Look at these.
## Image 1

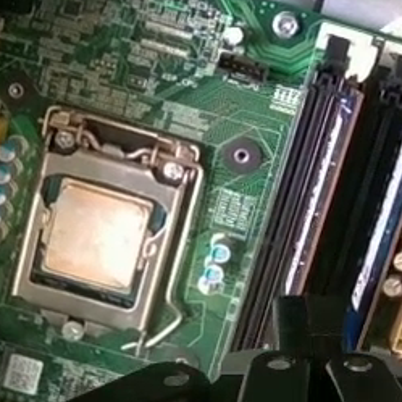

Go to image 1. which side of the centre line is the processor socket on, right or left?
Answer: Left
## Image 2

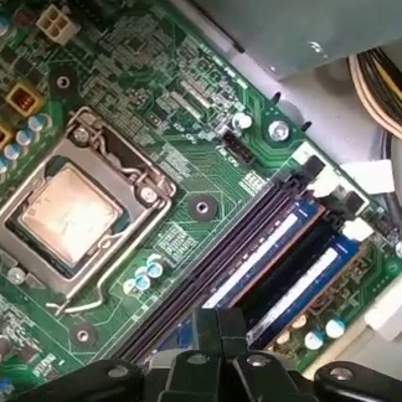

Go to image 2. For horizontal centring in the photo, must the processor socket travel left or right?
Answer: Right
